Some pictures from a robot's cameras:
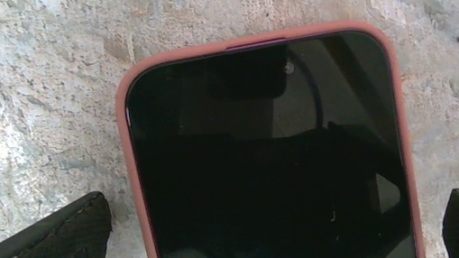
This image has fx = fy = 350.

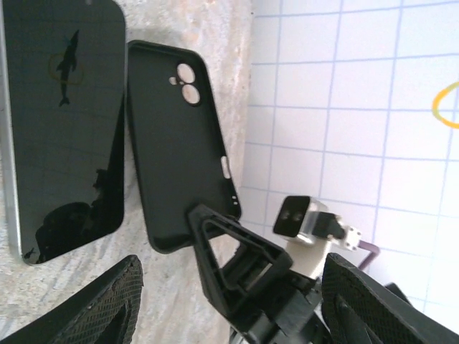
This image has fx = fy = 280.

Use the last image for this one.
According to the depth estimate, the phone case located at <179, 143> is 219mm from the camera.
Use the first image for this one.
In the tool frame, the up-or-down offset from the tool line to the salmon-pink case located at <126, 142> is 21mm up.
